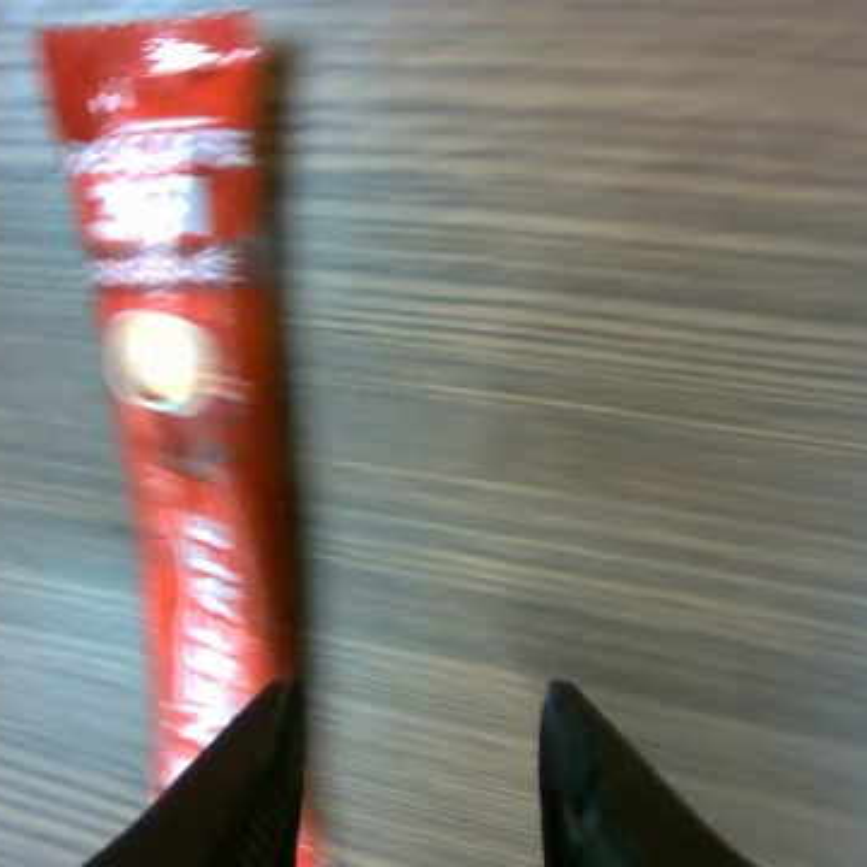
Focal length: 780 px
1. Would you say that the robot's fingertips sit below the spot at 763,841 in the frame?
no
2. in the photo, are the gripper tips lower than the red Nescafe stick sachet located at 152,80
yes
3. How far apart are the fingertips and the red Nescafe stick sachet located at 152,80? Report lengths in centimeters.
9.8 cm
